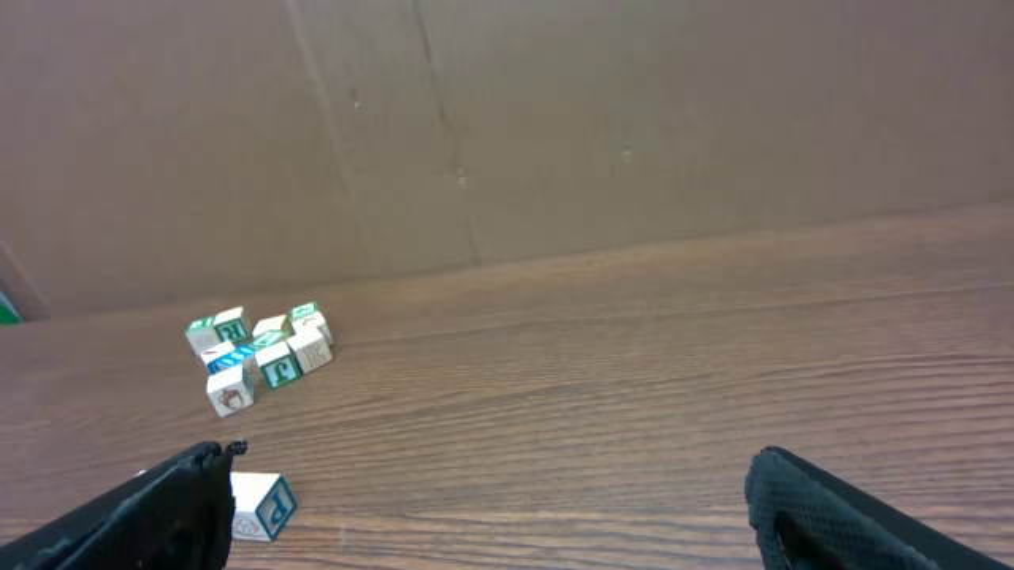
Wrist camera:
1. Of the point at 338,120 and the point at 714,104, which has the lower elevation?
the point at 714,104
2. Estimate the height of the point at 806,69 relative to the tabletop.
165 mm
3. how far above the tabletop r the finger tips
182 mm
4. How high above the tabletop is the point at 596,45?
225 mm
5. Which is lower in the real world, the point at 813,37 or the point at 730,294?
the point at 730,294
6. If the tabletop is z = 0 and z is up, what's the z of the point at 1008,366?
0 mm
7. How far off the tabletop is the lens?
253 mm
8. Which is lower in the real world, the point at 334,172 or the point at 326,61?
the point at 334,172
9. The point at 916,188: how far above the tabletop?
27 mm
